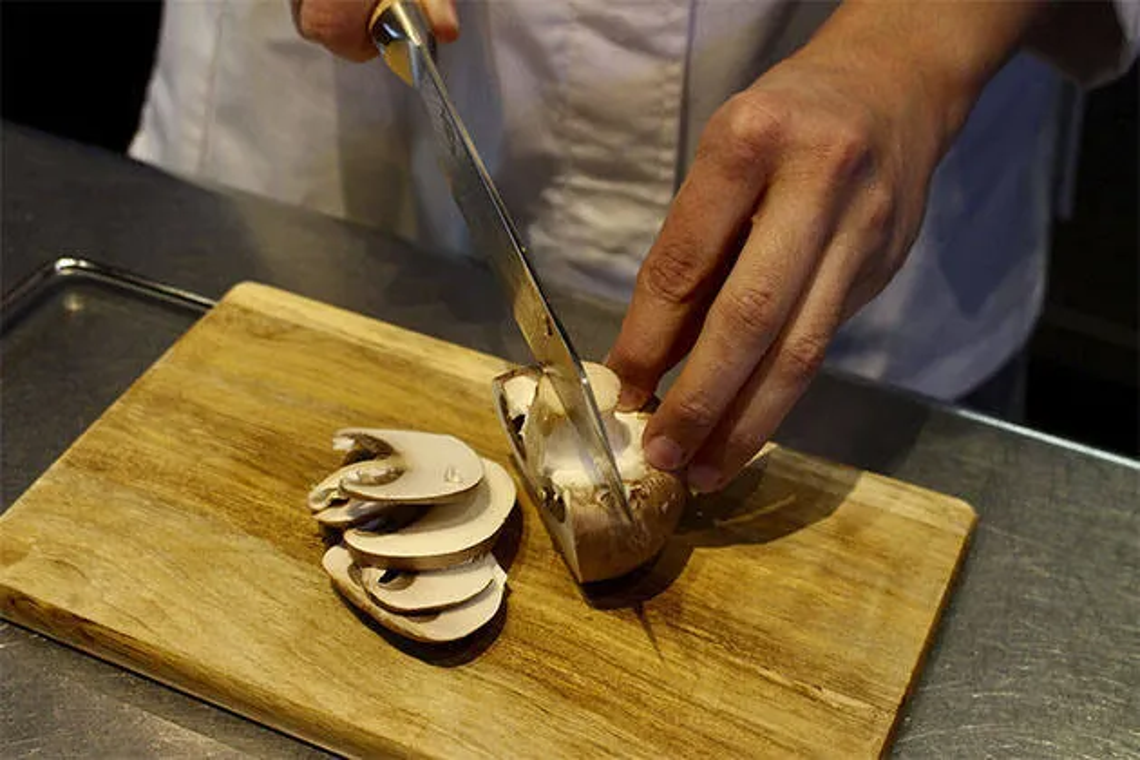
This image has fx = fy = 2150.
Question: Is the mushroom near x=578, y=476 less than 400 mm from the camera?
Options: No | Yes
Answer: No

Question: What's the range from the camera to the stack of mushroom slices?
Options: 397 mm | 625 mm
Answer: 625 mm

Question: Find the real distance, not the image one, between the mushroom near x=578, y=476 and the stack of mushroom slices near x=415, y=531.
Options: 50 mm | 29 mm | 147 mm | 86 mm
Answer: 50 mm

